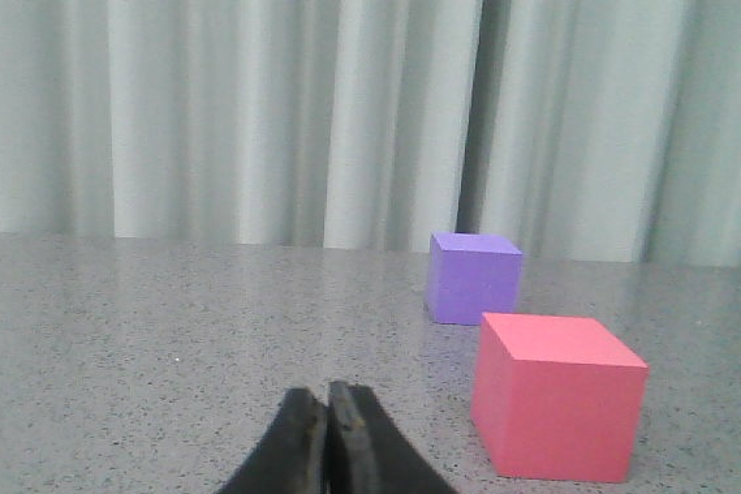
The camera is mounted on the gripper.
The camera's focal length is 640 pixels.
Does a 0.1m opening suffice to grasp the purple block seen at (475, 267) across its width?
Yes.

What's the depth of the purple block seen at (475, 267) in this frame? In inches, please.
19.1in.

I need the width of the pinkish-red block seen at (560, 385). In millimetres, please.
82mm.

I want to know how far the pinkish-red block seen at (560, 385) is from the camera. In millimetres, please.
288mm.

